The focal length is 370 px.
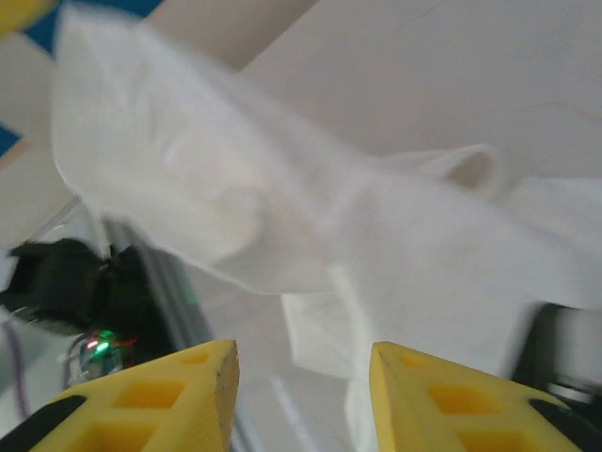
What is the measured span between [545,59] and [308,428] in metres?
0.415

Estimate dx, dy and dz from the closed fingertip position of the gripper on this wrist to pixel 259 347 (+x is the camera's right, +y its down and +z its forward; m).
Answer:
(-0.041, 0.087, 0.273)

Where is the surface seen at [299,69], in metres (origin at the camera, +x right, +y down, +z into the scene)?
(0.001, -0.225, 0.529)

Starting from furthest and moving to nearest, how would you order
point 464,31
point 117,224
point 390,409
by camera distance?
point 117,224, point 464,31, point 390,409

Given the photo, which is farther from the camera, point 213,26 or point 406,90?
point 213,26

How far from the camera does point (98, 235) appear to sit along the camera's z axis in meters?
0.574

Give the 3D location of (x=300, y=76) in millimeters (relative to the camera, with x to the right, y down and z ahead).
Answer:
(2, -211, 521)

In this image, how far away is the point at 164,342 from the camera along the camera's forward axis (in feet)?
1.386

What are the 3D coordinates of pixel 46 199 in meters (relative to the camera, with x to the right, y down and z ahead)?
(-0.434, -0.046, 0.628)

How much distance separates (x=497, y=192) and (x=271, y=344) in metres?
0.252

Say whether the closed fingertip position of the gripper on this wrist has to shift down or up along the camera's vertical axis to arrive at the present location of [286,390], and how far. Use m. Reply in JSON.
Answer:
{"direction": "down", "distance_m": 0.116}

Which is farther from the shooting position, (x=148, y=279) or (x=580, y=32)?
(x=148, y=279)

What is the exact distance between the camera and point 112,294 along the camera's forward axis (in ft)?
1.327

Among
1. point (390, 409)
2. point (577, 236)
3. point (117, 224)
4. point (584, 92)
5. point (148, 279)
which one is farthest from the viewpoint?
point (117, 224)

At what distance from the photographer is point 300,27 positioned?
572 mm

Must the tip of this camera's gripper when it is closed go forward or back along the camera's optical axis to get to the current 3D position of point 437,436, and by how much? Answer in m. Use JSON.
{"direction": "back", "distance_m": 0.039}

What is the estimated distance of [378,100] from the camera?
43.7 centimetres

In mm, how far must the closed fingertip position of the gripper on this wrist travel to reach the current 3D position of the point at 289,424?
267

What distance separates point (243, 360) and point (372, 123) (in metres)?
0.294

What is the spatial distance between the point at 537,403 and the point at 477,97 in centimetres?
38.3

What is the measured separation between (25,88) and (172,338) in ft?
1.342

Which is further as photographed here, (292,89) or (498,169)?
(292,89)

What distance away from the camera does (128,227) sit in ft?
1.801

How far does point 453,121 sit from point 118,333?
43.8cm

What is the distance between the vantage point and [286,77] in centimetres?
53.4

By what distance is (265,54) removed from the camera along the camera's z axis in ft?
1.915

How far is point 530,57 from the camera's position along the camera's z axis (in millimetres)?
371
